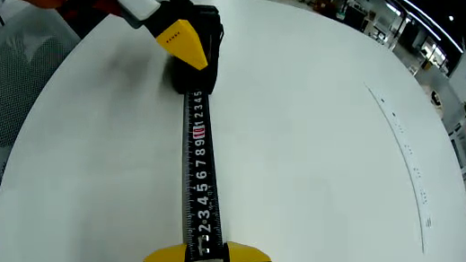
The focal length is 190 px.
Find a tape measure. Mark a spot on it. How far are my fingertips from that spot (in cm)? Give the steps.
Where the fingertips would meet: at (215, 241), depth: about 12.5 cm
Tape measure: at (199, 190), depth: about 13.0 cm
Ahead = object depth - fingertip depth = 13.0 - 12.5 = 0.5 cm
Right of the fingertips: about -1.1 cm
Down from the fingertips: about -3.7 cm
Distance = sqrt(ahead^2 + right^2 + down^2) = sqrt(0.5^2 + (-1.1)^2 + (-3.7)^2) = 3.9 cm
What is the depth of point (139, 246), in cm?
12.4
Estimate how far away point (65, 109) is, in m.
0.188
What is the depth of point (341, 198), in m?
0.147
